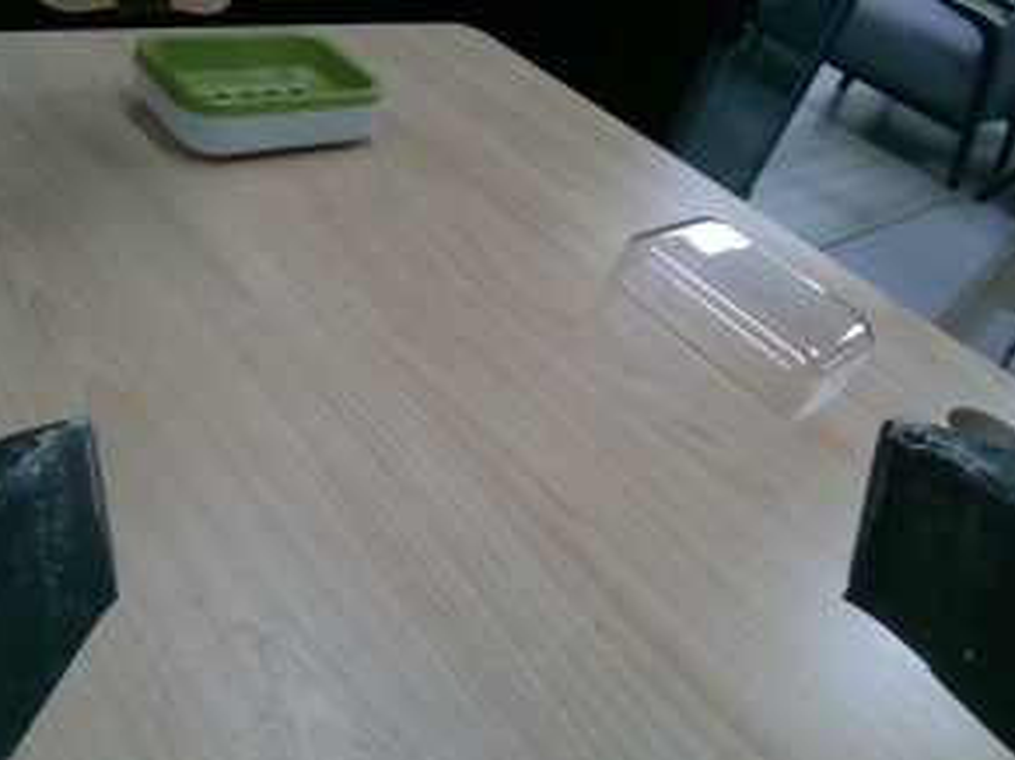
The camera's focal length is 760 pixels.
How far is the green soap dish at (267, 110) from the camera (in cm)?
43.5
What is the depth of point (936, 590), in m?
0.08
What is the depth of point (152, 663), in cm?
22.2
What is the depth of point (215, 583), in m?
0.24
